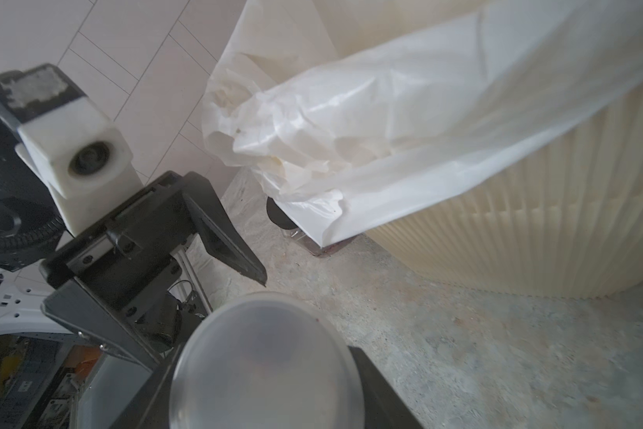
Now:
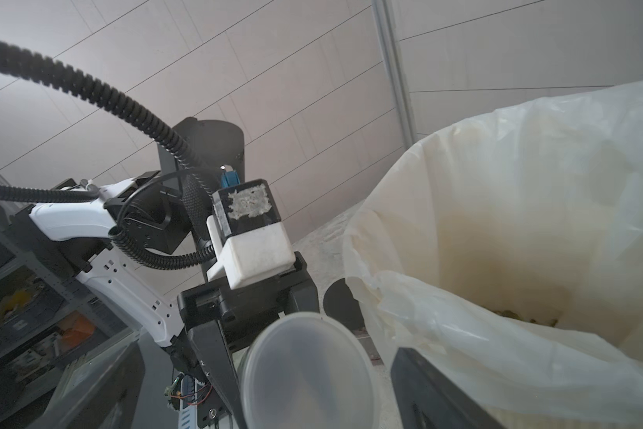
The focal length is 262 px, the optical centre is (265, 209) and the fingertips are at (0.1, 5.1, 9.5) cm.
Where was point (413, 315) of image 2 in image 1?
[273, 128]
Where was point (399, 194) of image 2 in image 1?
[270, 22]
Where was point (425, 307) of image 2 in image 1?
[286, 105]
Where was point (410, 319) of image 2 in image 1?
[272, 136]
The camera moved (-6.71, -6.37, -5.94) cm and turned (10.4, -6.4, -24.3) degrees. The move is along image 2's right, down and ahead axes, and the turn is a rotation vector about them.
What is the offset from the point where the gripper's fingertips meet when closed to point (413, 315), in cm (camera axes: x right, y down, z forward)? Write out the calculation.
In image 1: (273, 128)
Lens distortion: small, but non-square pixels can throw off triangulation
Depth ≈ 15.7 cm
Right of the camera ≈ 8.9 cm
Down from the camera ≈ 5.9 cm
Offset = (right, down, depth) − fingertips = (8.9, 5.9, 15.7) − (0.1, 5.1, 9.5) = (8.8, 0.8, 6.2) cm
Would closing now pinch that exact spot? no
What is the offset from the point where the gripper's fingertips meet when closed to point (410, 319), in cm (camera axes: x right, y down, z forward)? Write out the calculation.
In image 1: (272, 136)
Lens distortion: small, but non-square pixels can throw off triangulation
Depth ≈ 15.8 cm
Right of the camera ≈ 8.7 cm
Down from the camera ≈ 6.2 cm
Offset = (right, down, depth) − fingertips = (8.7, 6.2, 15.8) − (0.1, 5.1, 9.5) = (8.6, 1.1, 6.3) cm
Would closing now pinch that exact spot? no
